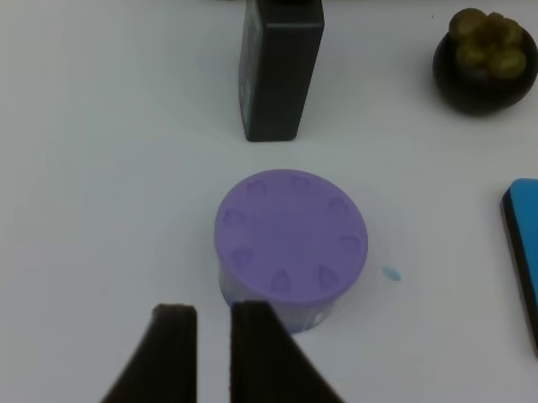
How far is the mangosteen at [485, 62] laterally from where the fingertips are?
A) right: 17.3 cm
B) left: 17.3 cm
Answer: A
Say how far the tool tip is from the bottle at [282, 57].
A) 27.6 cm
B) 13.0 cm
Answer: A
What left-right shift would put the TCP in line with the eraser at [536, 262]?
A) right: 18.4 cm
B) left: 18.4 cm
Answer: A
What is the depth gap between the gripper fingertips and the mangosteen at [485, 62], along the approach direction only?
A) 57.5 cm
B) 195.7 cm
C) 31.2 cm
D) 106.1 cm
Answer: C
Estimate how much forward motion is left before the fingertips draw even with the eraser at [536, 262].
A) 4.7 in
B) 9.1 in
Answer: B
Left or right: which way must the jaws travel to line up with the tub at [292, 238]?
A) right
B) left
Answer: A
